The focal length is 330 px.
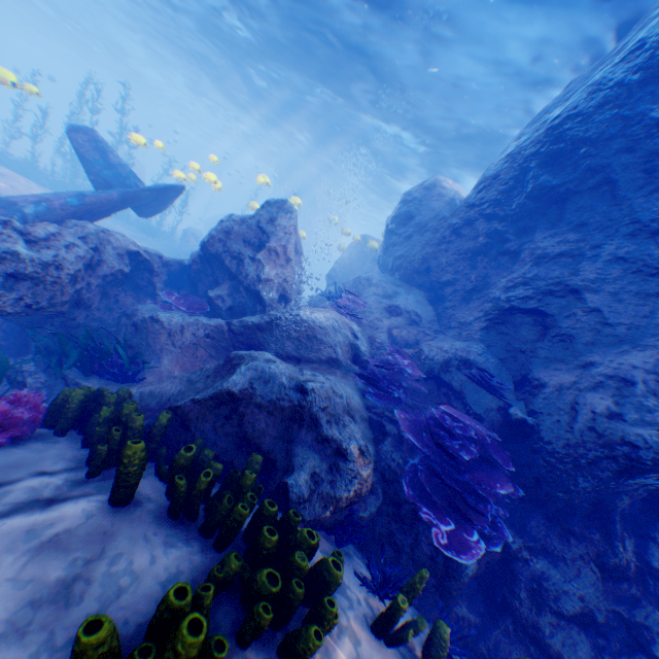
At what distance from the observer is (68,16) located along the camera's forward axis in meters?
30.3

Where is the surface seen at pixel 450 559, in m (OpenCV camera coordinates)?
(1.61, 3.06, 4.38)

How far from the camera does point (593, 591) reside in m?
4.11

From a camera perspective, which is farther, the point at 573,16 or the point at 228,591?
the point at 573,16

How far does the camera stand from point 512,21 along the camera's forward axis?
9.46 meters

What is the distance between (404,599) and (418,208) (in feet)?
34.0

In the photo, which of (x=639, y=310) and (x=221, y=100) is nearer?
(x=639, y=310)

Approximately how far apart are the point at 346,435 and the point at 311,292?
35279mm

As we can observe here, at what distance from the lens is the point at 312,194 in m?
39.2

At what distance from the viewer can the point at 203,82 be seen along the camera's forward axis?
28750 mm

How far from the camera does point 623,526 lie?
438cm

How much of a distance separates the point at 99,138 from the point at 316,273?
31485mm

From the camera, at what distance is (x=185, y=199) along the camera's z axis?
24.1 meters

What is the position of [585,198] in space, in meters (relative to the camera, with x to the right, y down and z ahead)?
(5.02, -2.58, 6.47)

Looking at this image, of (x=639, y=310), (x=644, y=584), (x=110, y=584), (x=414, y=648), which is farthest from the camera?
(x=639, y=310)

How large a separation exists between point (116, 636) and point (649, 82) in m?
9.82

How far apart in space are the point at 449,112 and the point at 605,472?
53.1ft

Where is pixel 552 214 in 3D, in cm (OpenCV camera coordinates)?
(480, -247, 709)

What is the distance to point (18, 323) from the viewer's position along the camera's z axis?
6.32m

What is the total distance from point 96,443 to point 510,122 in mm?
17182

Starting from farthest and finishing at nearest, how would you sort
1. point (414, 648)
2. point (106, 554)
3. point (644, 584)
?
point (644, 584) > point (414, 648) > point (106, 554)

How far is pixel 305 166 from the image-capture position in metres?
37.9
